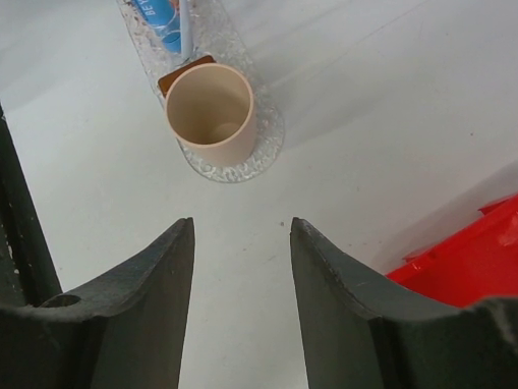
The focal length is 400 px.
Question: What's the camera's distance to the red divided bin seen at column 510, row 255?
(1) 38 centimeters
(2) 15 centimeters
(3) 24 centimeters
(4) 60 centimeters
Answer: 1

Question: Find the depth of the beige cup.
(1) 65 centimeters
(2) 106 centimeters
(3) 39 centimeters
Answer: 3

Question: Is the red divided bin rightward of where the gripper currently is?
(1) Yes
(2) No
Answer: 1

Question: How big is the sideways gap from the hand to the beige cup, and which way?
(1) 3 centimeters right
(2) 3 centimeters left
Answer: 2

